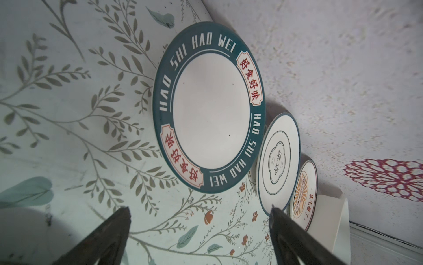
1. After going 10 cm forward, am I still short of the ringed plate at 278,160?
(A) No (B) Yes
B
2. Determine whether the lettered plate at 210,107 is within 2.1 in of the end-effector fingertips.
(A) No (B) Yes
A
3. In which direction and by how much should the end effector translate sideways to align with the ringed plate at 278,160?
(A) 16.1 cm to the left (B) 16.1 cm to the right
B
